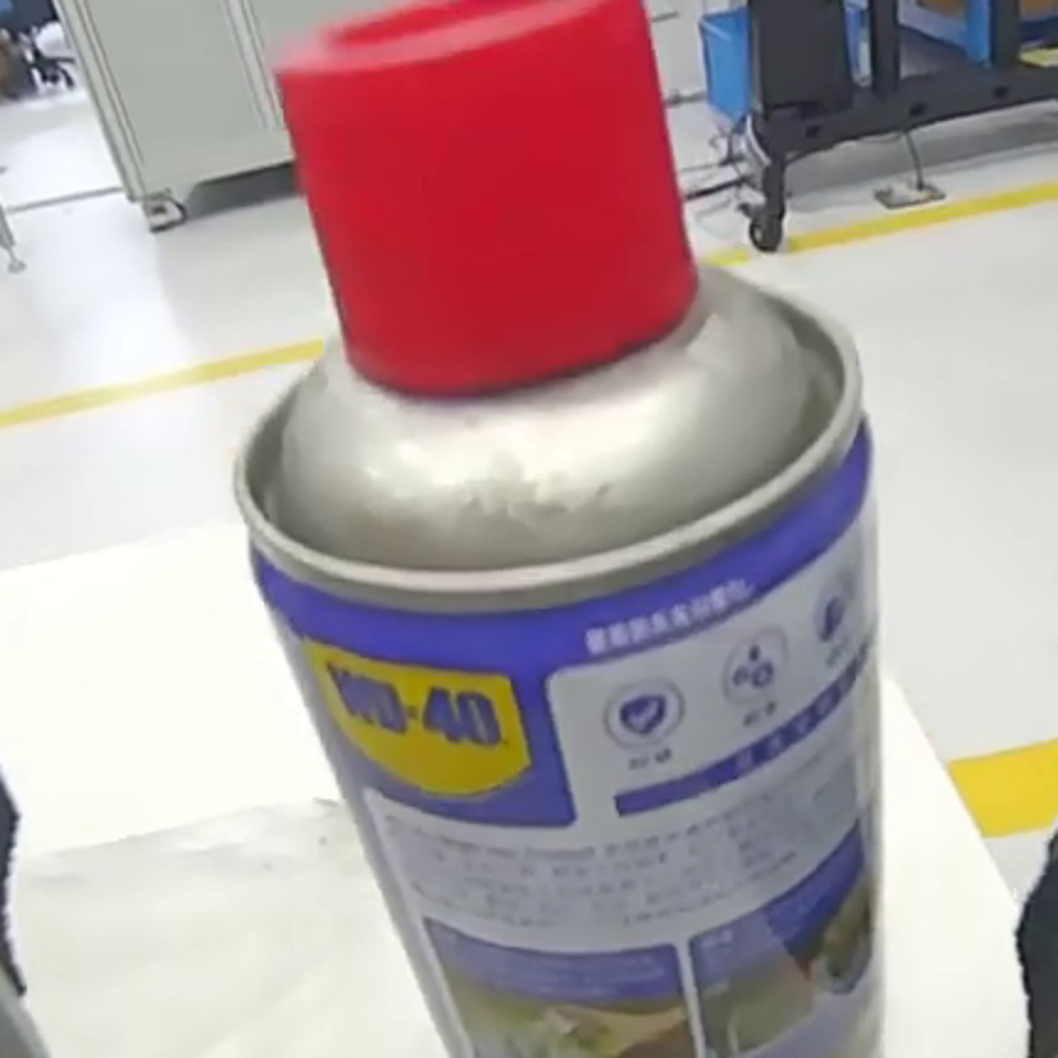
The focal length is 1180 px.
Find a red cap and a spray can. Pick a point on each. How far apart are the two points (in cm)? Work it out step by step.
Red cap: pixel (482, 154), depth ~ 9.3 cm
Spray can: pixel (558, 524), depth ~ 9.9 cm
Offset across the image ~ 3.0 cm
Depth offset = 9.9 - 9.3 = 0.6 cm
Total distance = sqrt(offset across the image**2 + depth offset**2) = sqrt(3.0**2 + 0.6**2) = 3.1 cm
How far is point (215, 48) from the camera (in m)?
3.283
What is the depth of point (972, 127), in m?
2.699
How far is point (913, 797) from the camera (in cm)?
26.4
